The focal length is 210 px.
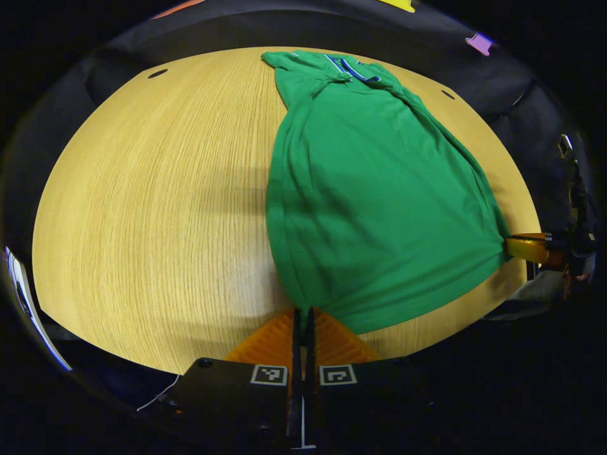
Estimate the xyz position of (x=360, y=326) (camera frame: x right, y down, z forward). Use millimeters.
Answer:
(52, 104, 161)

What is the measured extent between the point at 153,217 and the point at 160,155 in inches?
3.74

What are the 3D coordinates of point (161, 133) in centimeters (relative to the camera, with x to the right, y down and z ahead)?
(-20.0, -15.1, 20.1)

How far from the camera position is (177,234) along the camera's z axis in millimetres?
165

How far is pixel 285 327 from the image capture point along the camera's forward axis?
119mm

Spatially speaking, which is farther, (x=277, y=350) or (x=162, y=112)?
(x=162, y=112)

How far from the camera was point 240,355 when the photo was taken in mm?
84

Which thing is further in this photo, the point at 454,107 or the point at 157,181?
the point at 454,107

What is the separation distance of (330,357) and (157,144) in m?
0.310

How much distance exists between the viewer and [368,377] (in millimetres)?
59

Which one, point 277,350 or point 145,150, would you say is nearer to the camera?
point 277,350

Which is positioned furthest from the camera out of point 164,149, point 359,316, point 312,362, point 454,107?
point 454,107

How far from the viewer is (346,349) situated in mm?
90

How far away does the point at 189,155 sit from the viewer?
0.632 feet

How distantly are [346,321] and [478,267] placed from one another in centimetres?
19.9

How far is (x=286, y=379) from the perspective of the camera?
0.060 m

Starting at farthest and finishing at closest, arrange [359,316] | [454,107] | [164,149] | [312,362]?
[454,107]
[164,149]
[359,316]
[312,362]

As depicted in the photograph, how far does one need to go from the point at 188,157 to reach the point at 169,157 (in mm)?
29

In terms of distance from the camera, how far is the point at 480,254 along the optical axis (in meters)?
0.191

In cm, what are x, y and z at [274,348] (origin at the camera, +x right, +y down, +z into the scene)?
(-1.7, 7.7, 9.4)

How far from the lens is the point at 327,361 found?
0.080 meters

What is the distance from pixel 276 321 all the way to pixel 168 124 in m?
0.312

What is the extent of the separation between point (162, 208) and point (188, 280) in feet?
0.288
